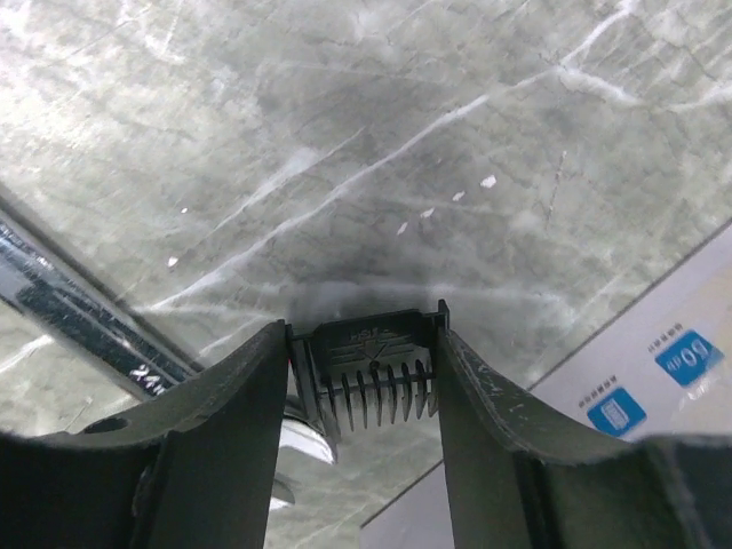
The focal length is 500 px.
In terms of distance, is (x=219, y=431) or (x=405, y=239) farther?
(x=405, y=239)

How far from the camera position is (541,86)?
0.446ft

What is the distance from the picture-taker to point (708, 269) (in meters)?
0.164

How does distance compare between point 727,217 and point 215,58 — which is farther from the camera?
point 727,217

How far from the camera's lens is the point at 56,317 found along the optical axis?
0.468 feet

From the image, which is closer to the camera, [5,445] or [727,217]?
[5,445]

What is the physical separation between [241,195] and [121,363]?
2.57 inches

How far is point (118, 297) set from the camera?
145mm

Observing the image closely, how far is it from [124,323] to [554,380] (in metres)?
0.151

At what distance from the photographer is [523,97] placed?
0.137 metres

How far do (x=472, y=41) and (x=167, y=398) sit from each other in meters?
0.111

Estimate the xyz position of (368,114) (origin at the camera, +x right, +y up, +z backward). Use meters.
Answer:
(0.001, 0.043, -0.132)

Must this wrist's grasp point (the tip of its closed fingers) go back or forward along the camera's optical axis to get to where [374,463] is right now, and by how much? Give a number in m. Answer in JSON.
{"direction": "forward", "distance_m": 0.048}

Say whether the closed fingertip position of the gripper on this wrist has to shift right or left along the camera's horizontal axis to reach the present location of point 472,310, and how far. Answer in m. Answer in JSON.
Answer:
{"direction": "right", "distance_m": 0.037}

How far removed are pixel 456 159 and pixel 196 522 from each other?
11.2 cm

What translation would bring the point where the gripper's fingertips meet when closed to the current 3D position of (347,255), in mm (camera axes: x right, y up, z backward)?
(-5, 24, -2)

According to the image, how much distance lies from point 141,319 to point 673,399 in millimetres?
164

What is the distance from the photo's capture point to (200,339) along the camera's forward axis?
6.17 inches

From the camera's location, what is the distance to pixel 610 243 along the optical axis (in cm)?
16.5

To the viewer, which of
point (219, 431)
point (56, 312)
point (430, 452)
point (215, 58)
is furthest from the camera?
point (430, 452)

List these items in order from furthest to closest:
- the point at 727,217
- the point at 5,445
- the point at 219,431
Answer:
the point at 727,217
the point at 219,431
the point at 5,445

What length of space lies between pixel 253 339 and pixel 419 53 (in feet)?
0.277

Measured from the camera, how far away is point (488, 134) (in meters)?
0.140

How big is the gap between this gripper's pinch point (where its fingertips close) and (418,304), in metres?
0.024

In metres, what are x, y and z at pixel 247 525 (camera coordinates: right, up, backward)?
(-0.021, -0.045, -0.088)

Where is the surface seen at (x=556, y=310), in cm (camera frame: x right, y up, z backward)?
(6.9, -1.3, -17.5)

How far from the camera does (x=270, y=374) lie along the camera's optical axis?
102 millimetres
